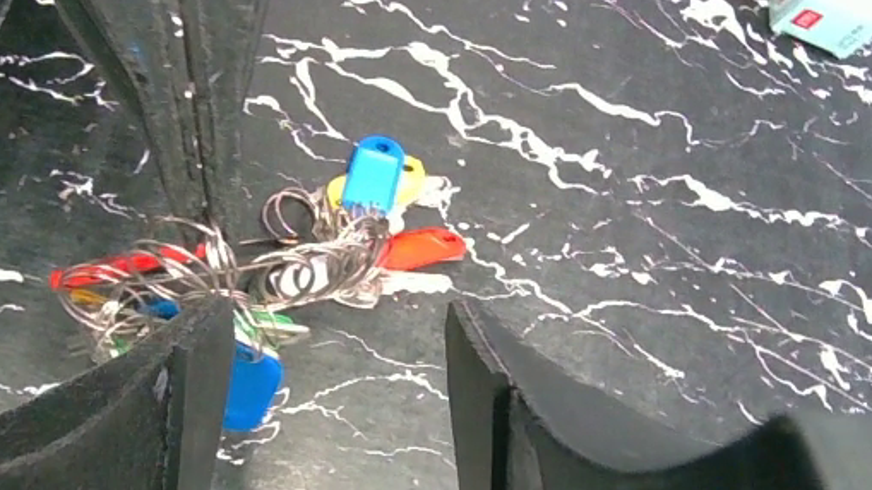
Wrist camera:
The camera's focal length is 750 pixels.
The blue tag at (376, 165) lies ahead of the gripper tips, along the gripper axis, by 137 mm.
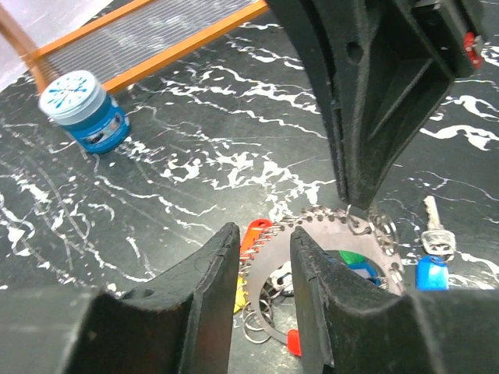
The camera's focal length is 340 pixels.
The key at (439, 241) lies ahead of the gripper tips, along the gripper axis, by 57 mm.
